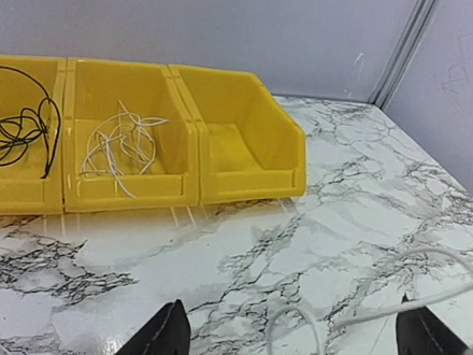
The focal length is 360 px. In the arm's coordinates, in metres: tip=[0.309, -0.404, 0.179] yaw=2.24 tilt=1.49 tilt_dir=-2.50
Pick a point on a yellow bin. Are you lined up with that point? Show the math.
Yellow bin: at (253, 153)
Going straight down, the gripper lands: below the picture
Gap right in the picture ≈ 0.011 m
Gap up in the picture ≈ 0.329 m
Picture right, in the arm's axes = (cos(yaw), sin(yaw)) = (cos(2.24), sin(2.24)) = (-0.620, 0.784)
Picture up, in the arm's axes = (-sin(yaw), cos(yaw)) = (-0.784, -0.620)
Move = gap right × picture right + gap up × picture up = 0.011 × (-0.620, 0.784) + 0.329 × (-0.784, -0.620) = (-0.265, -0.195) m
Goal = tip + move = (0.309, -0.404) + (-0.265, -0.195) = (0.044, -0.599) m
Distance to move = √((-0.265)² + (-0.195)²) = 0.329 m
Lined up (within 0.02 m)? 0.329 ≥ 0.02, so no
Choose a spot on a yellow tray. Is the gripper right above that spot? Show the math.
Yellow tray: at (145, 87)
Going straight down, the gripper lands: below the picture
Gap right in the picture ≈ -0.138 m
Gap up in the picture ≈ 0.322 m
Picture right, in the arm's axes = (cos(yaw), sin(yaw)) = (cos(2.24), sin(2.24)) = (-0.620, 0.784)
Picture up, in the arm's axes = (-sin(yaw), cos(yaw)) = (-0.784, -0.620)
Move = gap right × picture right + gap up × picture up = -0.138 × (-0.620, 0.784) + 0.322 × (-0.784, -0.620) = (-0.167, -0.308) m
Goal = tip + move = (0.309, -0.404) + (-0.167, -0.308) = (0.142, -0.712) m
Distance to move = √((-0.167)² + (-0.308)²) = 0.350 m
Lined up (within 0.02 m)? 0.350 ≥ 0.02, so no
